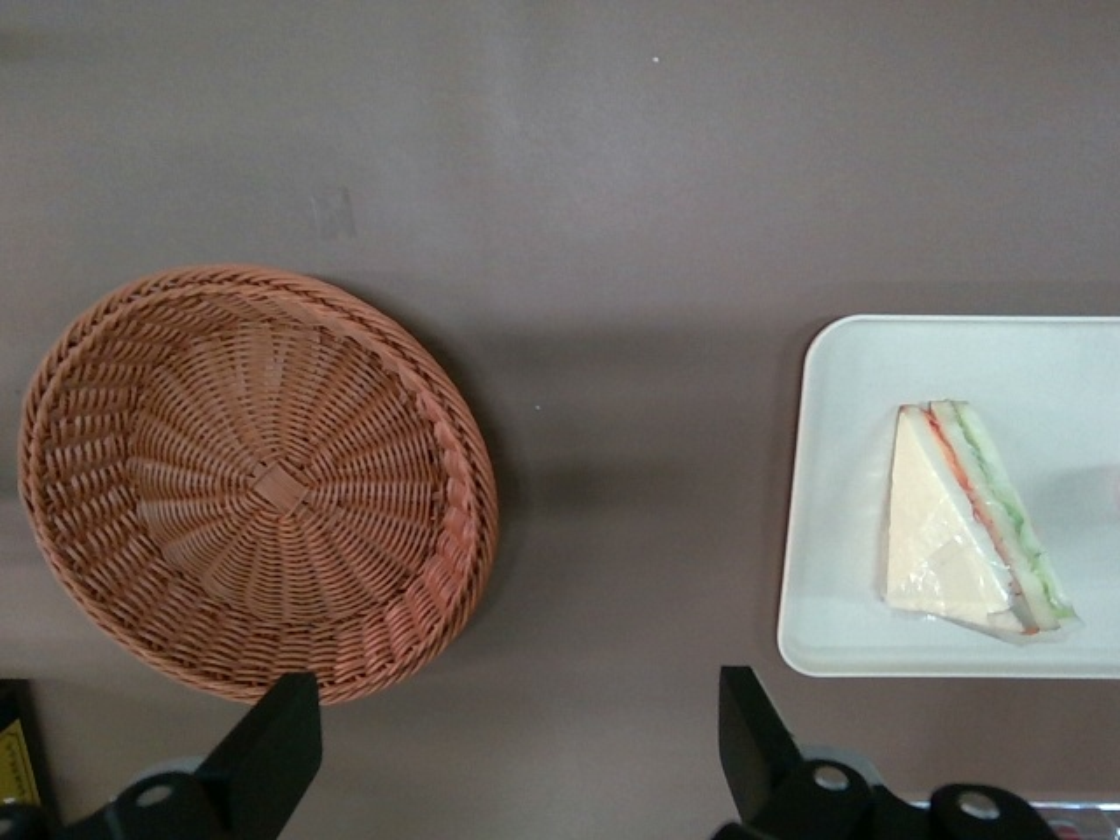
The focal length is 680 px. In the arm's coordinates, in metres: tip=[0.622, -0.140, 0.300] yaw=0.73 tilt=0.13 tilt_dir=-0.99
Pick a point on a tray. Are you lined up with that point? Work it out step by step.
Tray: at (1040, 377)
Where the gripper would land: (552, 376)
Offset right in the image ≈ 0.320 m
Offset up in the image ≈ -0.002 m
Image right, in the arm's axes = (cos(yaw), sin(yaw)) = (cos(0.73), sin(0.73)) = (0.745, 0.667)
Image up, in the arm's axes = (-sin(yaw), cos(yaw)) = (-0.667, 0.745)
Move = offset right · image right + offset up · image up = 0.320 · (0.745, 0.667) + (-0.002) · (-0.667, 0.745) = (0.240, 0.212) m
New position = tip + move = (0.622, -0.140) + (0.240, 0.212) = (0.862, 0.072) m
Length of the move = √(0.240² + 0.212²) = 0.320 m
Lined up (within 0.02 m)? 0.320 ≥ 0.02, so no
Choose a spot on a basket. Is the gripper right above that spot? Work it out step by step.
Basket: at (258, 494)
Where the gripper would land: (552, 376)
Offset right in the image ≈ -0.204 m
Offset up in the image ≈ -0.078 m
Image right, in the arm's axes = (cos(yaw), sin(yaw)) = (cos(0.73), sin(0.73)) = (0.745, 0.667)
Image up, in the arm's axes = (-sin(yaw), cos(yaw)) = (-0.667, 0.745)
Move = offset right · image right + offset up · image up = -0.204 · (0.745, 0.667) + (-0.078) · (-0.667, 0.745) = (-0.100, -0.194) m
New position = tip + move = (0.622, -0.140) + (-0.100, -0.194) = (0.522, -0.334) m
Length of the move = √((-0.100)² + (-0.194)²) = 0.218 m
Lined up (within 0.02 m)? 0.218 ≥ 0.02, so no
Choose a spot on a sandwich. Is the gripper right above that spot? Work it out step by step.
Sandwich: at (966, 555)
Where the gripper would land: (552, 376)
Offset right in the image ≈ 0.245 m
Offset up in the image ≈ -0.093 m
Image right, in the arm's axes = (cos(yaw), sin(yaw)) = (cos(0.73), sin(0.73)) = (0.745, 0.667)
Image up, in the arm's axes = (-sin(yaw), cos(yaw)) = (-0.667, 0.745)
Move = offset right · image right + offset up · image up = 0.245 · (0.745, 0.667) + (-0.093) · (-0.667, 0.745) = (0.245, 0.094) m
New position = tip + move = (0.622, -0.140) + (0.245, 0.094) = (0.867, -0.046) m
Length of the move = √(0.245² + 0.094²) = 0.262 m
Lined up (within 0.02 m)? 0.262 ≥ 0.02, so no
